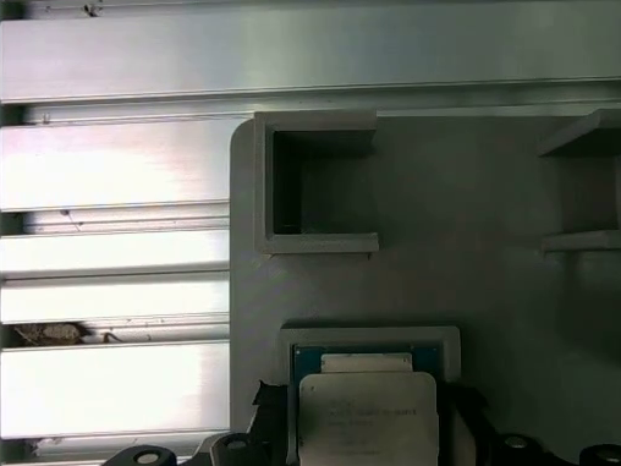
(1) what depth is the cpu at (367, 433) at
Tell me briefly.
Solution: It's 15.1 cm away.
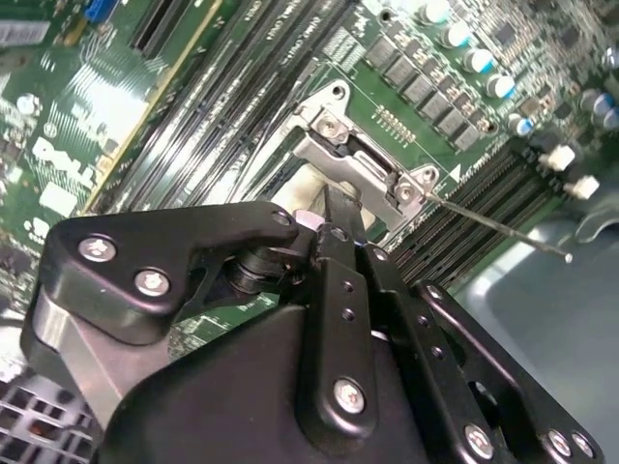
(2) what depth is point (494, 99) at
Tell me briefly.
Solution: It's 16.2 cm away.
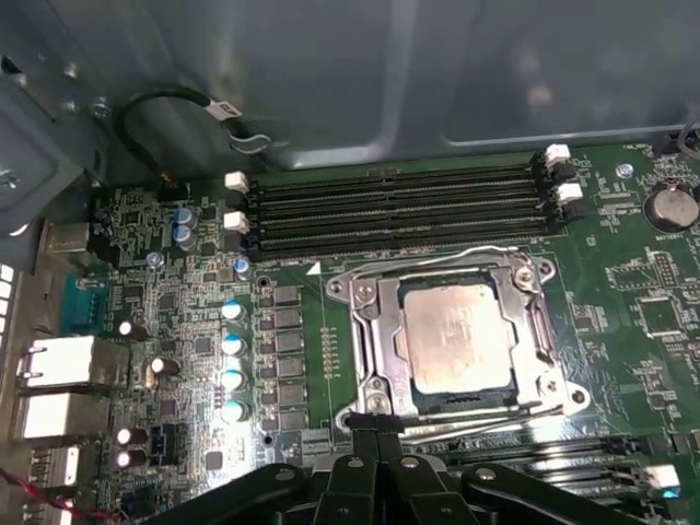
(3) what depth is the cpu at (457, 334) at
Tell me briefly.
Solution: It's 18.0 cm away.
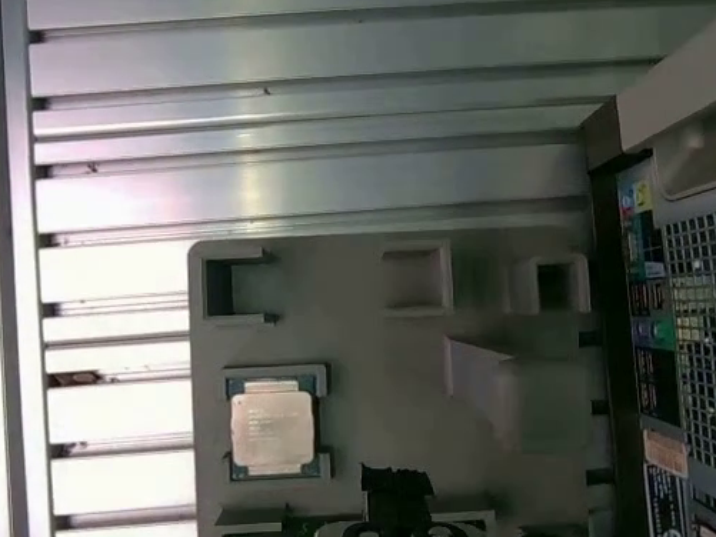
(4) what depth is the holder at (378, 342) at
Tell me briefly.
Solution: It's 31.5 cm away.
